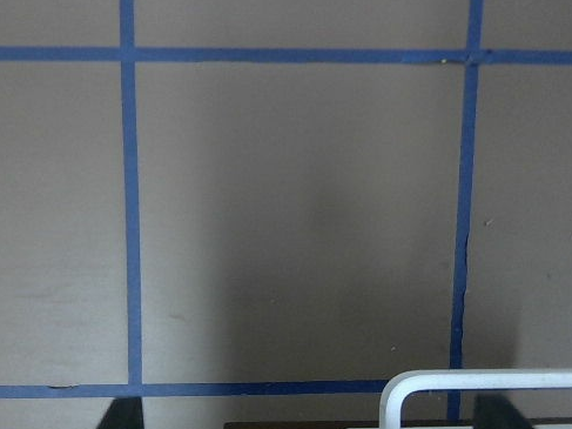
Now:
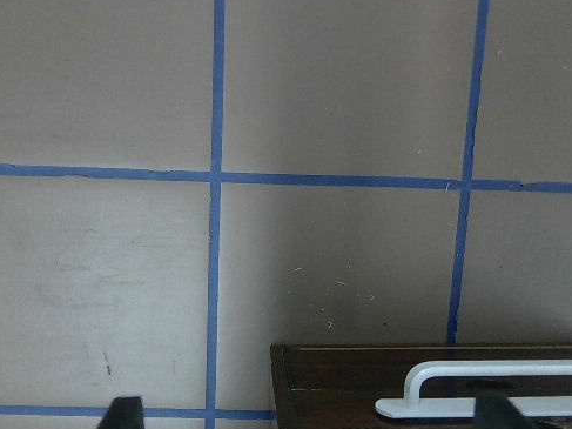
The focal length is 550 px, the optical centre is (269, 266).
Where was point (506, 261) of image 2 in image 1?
out of view
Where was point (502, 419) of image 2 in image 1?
on the gripper
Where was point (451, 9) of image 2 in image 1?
[425, 173]
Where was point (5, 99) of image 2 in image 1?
out of view
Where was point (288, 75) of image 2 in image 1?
[223, 262]
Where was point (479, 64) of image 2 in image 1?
[464, 237]
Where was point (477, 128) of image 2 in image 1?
[465, 315]
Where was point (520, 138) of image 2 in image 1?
[521, 324]
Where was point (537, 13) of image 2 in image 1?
[534, 172]
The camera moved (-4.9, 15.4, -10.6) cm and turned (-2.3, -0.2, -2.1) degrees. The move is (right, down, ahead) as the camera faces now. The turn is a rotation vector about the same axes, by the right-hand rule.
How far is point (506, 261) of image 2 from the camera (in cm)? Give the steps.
Match in image 1: out of view, so can't triangulate
Depth ≈ 53.4 cm
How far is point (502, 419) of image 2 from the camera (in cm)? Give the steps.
Match in image 1: it moves with the camera, so can't triangulate
Depth ≈ 12.7 cm
